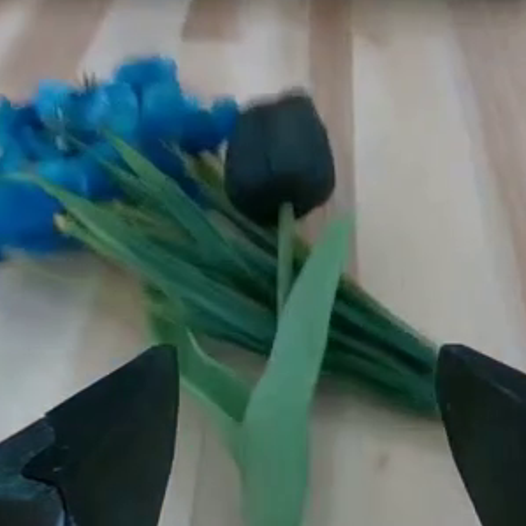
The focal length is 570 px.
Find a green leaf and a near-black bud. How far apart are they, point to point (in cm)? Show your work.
Green leaf: pixel (291, 391), depth: about 14.8 cm
Near-black bud: pixel (278, 153), depth: about 17.7 cm
Gap in the image plane: about 6.8 cm
Depth gap = 17.7 - 14.8 = 2.9 cm
Straight-line distance = sqrt(gap in the image plane^2 + depth gap^2) = sqrt(6.8^2 + 2.9^2) = 7.4 cm
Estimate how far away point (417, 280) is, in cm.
19.2
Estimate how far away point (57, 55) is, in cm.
28.8
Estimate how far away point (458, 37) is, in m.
0.285
